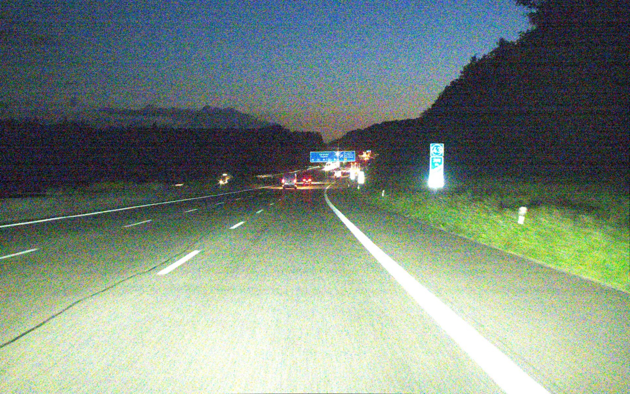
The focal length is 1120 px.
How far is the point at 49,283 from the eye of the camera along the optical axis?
16906mm

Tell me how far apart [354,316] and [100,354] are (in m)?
3.86

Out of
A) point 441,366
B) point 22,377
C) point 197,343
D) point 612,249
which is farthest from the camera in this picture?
point 612,249

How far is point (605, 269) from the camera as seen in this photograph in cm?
1802

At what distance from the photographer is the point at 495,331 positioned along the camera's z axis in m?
11.8

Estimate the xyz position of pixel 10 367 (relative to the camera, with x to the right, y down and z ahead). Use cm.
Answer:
(-251, 143, 931)

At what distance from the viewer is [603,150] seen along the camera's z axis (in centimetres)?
3615

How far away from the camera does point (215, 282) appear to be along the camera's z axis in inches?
685

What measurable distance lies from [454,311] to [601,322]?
1.82 meters

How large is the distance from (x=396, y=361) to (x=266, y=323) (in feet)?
9.07

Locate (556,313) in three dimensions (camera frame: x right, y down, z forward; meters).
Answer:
(2.93, 1.44, 13.52)

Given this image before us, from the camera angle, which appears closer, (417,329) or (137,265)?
(417,329)

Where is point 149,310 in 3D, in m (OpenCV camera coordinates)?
(-1.96, 1.39, 13.46)

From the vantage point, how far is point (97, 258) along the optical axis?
73.3ft

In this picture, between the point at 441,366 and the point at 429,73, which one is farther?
the point at 429,73

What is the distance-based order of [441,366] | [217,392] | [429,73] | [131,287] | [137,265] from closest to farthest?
1. [217,392]
2. [441,366]
3. [131,287]
4. [137,265]
5. [429,73]

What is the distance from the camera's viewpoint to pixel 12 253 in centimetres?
2337

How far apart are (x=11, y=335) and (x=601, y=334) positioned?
19.7ft

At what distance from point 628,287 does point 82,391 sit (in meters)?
10.1

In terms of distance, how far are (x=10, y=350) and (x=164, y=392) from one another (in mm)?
2606

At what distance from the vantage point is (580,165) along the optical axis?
123 feet

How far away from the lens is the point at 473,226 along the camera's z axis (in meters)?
33.2
